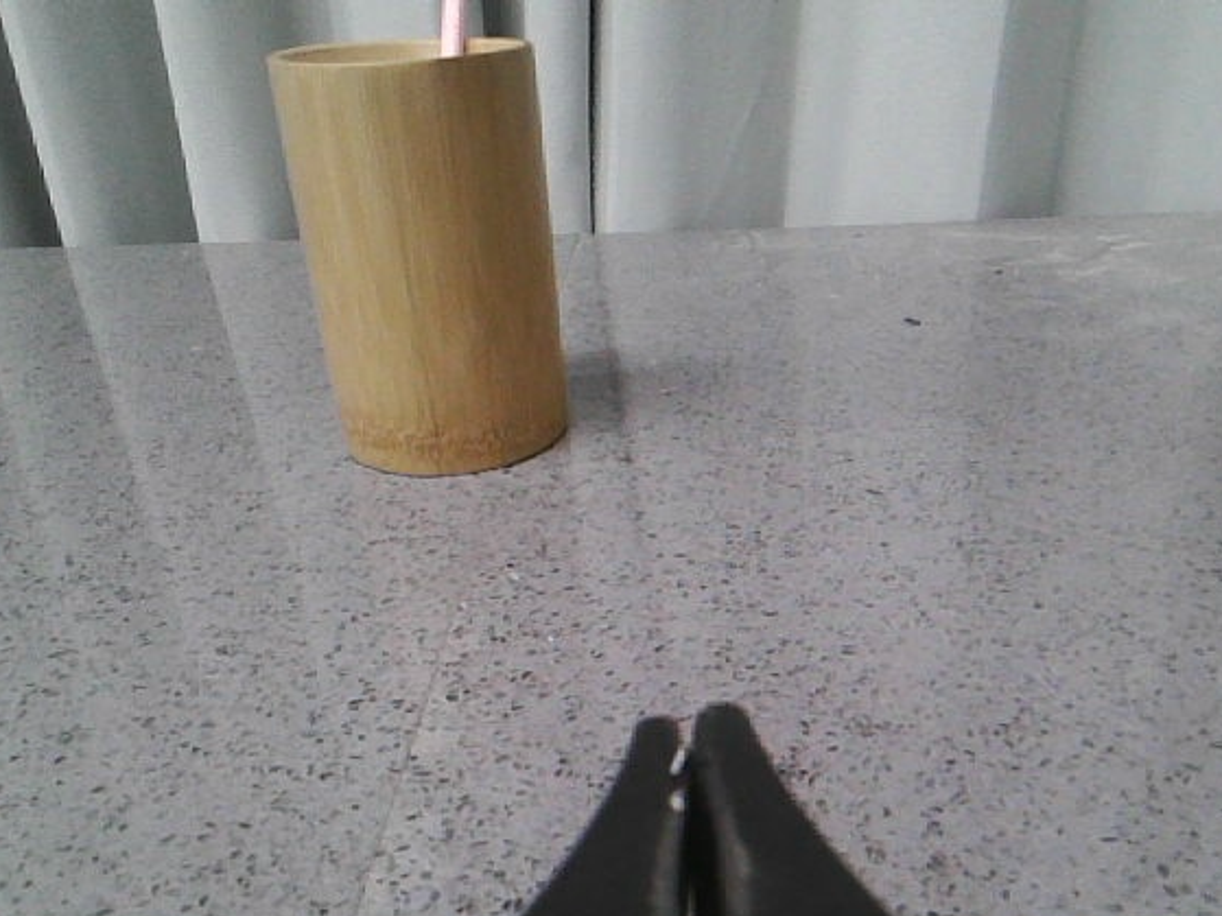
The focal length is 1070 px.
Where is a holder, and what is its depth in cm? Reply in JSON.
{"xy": [425, 254], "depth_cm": 32.1}
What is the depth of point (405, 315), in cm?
32.9
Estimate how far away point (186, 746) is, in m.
0.241
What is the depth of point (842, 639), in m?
0.270
